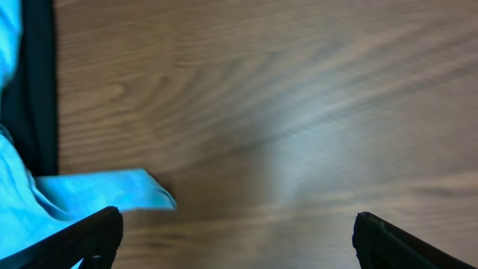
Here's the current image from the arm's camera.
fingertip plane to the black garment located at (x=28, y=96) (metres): 0.128
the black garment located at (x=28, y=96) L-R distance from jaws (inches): 7.1 to the left
